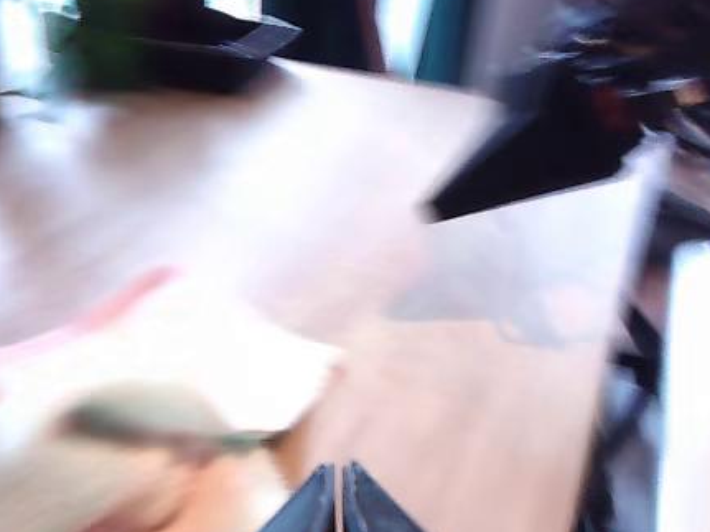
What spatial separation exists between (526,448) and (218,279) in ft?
0.671

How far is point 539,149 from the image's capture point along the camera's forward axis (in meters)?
0.337

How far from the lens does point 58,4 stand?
2.168 ft

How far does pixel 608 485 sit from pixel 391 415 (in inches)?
43.56

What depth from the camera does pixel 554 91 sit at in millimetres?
327

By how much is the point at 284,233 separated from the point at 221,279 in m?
0.068

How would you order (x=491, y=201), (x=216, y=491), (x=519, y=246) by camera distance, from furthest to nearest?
(x=519, y=246) > (x=491, y=201) > (x=216, y=491)

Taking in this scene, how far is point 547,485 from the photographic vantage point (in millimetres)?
313

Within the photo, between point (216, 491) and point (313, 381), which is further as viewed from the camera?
point (313, 381)

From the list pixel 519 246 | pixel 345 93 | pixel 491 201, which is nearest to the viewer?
pixel 491 201

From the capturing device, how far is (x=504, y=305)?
432 millimetres

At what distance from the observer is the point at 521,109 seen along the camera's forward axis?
33.6 cm

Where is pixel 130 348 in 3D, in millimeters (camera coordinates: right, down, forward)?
(-115, 42, 376)

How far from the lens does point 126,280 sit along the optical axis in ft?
1.413

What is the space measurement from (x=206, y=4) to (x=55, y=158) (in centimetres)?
24.5

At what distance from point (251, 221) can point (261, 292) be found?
8.7 centimetres

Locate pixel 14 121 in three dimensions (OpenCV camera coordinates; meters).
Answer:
(-0.289, -0.123, 0.630)

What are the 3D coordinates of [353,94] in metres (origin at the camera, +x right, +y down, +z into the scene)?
(-0.002, -0.164, 0.734)

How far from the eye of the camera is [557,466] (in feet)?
1.059

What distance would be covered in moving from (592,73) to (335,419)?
7.28 inches

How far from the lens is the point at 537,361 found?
388 mm

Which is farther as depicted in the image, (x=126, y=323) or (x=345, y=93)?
(x=345, y=93)

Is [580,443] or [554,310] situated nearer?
[580,443]
